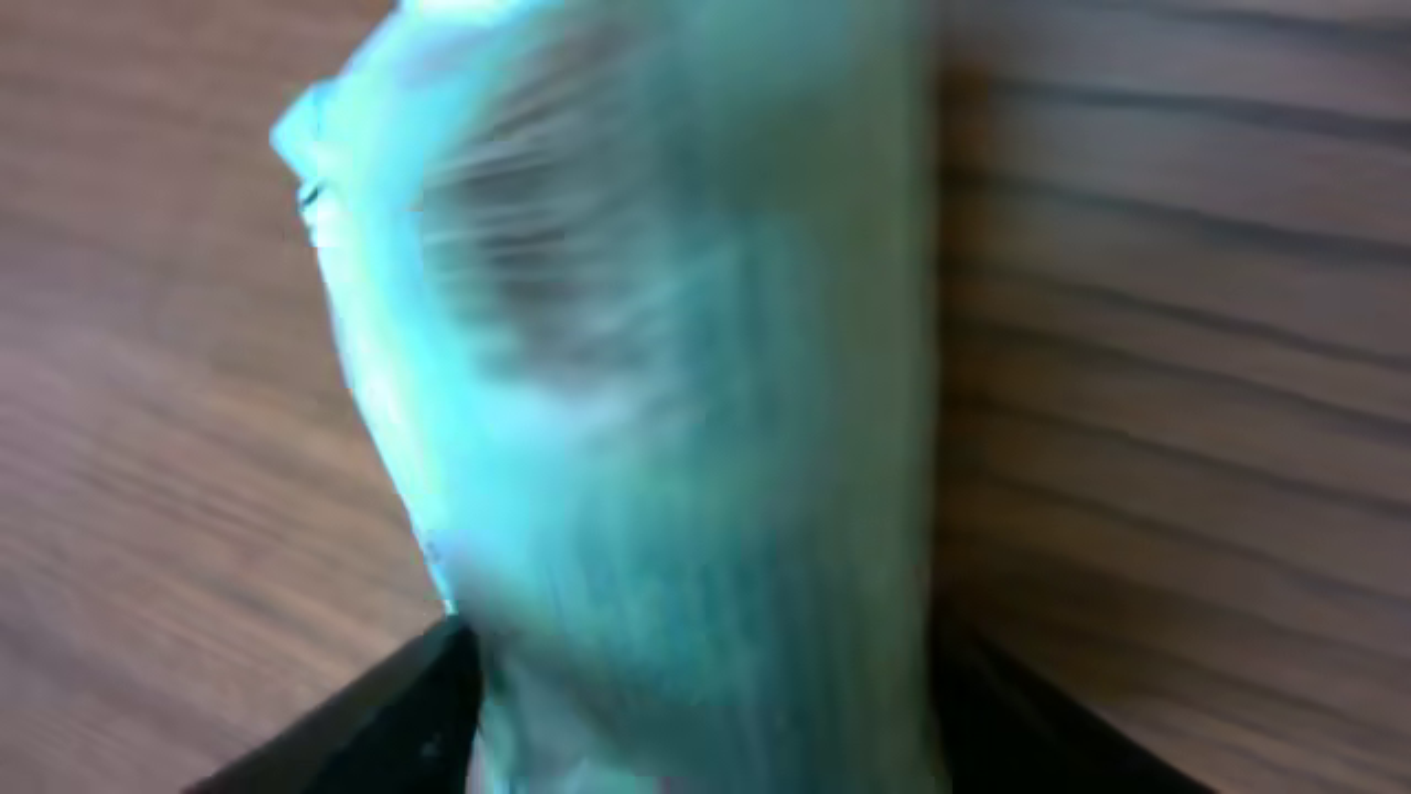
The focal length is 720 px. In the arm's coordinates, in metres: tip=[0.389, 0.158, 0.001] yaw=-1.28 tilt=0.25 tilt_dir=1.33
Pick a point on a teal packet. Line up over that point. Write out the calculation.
Teal packet: at (614, 197)
Going straight down, the gripper lands at: (697, 656)
Error right in the picture ≈ -0.008 m
Error up in the picture ≈ 0.059 m
Picture right, in the arm's axes = (cos(yaw), sin(yaw)) = (cos(-1.28), sin(-1.28)) = (0.287, -0.958)
Picture up, in the arm's axes = (-sin(yaw), cos(yaw)) = (0.958, 0.287)
Move = error right × picture right + error up × picture up = -0.008 × (0.287, -0.958) + 0.059 × (0.958, 0.287) = (0.054, 0.025) m
Target = tip + move = (0.389, 0.158) + (0.054, 0.025) = (0.443, 0.183) m
Distance to move = √(0.054² + 0.025²) = 0.060 m
Already lined up (within 0.02 m)? 0.060 ≥ 0.02, so no
